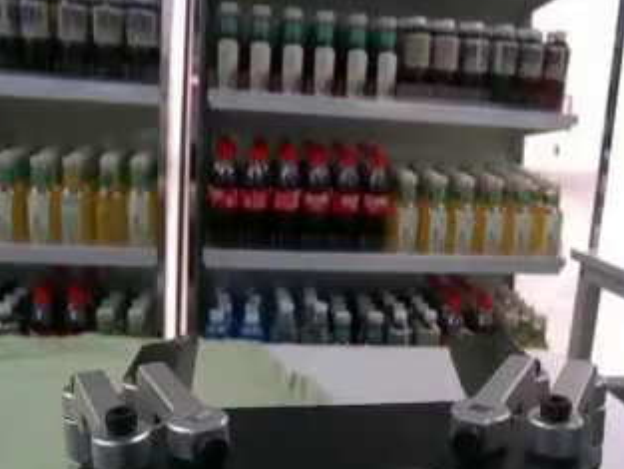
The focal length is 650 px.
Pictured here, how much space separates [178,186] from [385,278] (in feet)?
2.172

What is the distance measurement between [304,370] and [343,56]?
1.005 meters

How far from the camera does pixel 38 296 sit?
4.810ft

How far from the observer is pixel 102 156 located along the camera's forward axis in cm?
146.5

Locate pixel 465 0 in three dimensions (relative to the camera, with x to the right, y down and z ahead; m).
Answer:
(0.404, -0.612, 1.701)

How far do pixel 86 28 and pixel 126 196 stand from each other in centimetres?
36.7

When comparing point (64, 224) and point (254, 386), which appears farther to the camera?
point (64, 224)

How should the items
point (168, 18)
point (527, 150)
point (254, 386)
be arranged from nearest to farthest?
point (254, 386), point (168, 18), point (527, 150)

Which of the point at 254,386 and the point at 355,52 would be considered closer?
the point at 254,386

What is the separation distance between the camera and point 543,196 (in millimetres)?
1535

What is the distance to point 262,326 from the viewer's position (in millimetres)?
1548

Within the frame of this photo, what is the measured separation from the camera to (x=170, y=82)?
1338 mm

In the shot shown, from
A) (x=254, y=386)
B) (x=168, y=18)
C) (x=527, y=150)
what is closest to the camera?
(x=254, y=386)

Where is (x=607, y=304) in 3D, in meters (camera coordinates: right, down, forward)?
(0.975, 0.230, 2.109)

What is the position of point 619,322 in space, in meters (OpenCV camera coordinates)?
(1.028, 0.293, 2.133)

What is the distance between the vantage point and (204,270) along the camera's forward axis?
4.742 ft

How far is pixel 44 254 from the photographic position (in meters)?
1.411

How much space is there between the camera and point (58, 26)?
141.0 cm

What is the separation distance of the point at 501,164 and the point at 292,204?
0.686 m

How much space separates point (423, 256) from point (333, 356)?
84.7 centimetres

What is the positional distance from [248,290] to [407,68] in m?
0.674

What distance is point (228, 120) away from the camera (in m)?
1.672

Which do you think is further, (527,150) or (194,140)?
(527,150)
